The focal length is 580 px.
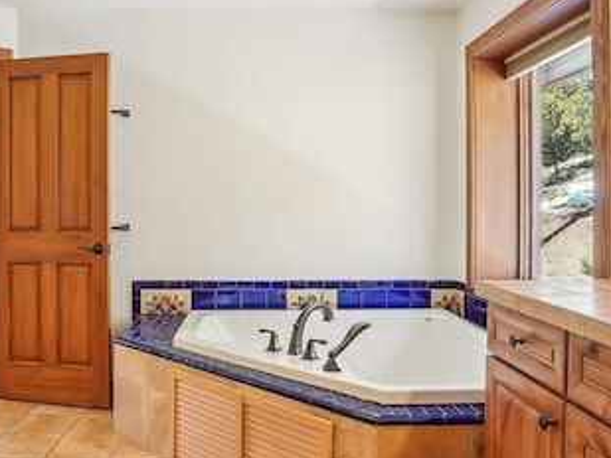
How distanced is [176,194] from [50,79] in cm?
93

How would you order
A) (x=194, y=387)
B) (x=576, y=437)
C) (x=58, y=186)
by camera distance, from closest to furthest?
1. (x=576, y=437)
2. (x=194, y=387)
3. (x=58, y=186)

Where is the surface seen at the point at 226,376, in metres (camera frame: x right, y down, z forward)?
(-0.31, 0.57, 2.24)

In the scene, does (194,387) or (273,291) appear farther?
(273,291)

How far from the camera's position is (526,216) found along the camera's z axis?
3.13 meters

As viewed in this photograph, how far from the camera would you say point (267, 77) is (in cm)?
333

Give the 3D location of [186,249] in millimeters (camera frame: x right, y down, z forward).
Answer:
(-695, 119, 3328)

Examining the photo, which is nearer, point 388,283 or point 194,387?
point 194,387

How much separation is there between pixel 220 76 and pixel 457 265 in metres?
1.72

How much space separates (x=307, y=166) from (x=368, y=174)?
36 cm

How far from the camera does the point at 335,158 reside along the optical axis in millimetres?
3371

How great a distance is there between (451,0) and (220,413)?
8.00 feet

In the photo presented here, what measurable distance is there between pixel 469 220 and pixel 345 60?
45.0 inches

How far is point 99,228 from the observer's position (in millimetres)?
3042

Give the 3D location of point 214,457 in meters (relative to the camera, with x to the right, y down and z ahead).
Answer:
(-0.36, 0.90, 2.28)

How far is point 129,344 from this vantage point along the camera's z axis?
2724mm

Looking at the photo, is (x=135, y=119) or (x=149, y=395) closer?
(x=149, y=395)

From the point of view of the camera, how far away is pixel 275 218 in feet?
11.0

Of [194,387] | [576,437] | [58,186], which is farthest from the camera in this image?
[58,186]

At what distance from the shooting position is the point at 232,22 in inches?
130

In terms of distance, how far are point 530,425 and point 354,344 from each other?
1.61 meters

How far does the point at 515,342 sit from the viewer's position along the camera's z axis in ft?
5.11

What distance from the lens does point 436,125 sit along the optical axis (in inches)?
134
